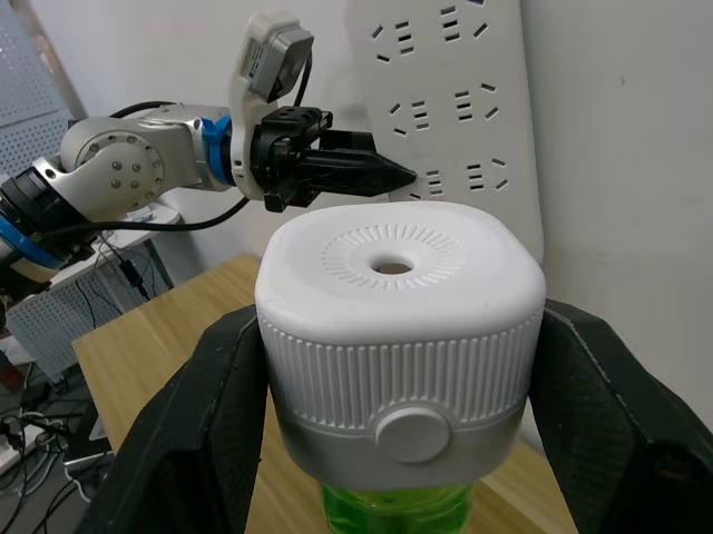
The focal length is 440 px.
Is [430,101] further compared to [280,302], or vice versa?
[430,101]

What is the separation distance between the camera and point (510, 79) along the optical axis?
227 mm

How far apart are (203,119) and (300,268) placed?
25.1cm

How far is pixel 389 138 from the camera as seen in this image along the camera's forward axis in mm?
256

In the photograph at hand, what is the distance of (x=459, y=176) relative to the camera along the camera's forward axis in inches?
10.35

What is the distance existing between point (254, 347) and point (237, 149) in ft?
0.70

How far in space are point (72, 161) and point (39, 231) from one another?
50 mm

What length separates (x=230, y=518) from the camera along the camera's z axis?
0.07 m

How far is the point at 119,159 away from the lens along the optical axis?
10.76 inches

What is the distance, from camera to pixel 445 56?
22.6 cm

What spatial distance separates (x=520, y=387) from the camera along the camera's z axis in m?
0.08

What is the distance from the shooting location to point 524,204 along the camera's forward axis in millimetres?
269

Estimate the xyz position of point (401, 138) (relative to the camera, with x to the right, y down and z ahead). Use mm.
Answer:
(27, -74, 255)

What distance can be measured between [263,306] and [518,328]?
43 mm

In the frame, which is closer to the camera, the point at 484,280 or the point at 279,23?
the point at 484,280

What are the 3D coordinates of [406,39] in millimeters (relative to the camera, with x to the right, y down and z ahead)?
(26, -118, 226)

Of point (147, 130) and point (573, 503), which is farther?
point (147, 130)

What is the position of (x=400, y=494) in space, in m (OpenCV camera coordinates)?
(0.009, 0.044, 0.083)

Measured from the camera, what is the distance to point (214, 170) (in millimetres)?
297

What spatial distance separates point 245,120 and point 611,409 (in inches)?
9.82
